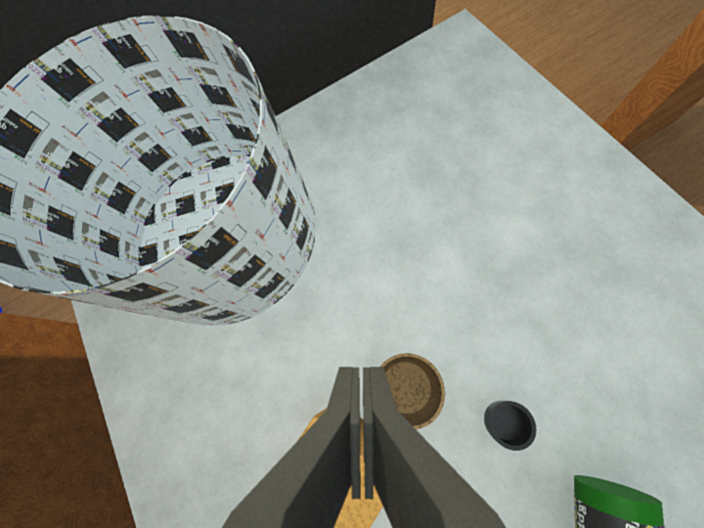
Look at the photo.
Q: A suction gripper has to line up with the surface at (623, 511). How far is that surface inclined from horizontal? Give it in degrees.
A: 22
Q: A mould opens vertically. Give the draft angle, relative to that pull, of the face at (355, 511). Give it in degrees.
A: 90
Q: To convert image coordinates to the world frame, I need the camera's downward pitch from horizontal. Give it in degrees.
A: 71
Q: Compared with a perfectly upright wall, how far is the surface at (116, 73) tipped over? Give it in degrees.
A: 0
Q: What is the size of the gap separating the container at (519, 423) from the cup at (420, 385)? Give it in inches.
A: 2
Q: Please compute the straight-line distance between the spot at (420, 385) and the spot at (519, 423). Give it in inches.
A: 4
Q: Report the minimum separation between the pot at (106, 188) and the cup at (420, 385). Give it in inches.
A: 6
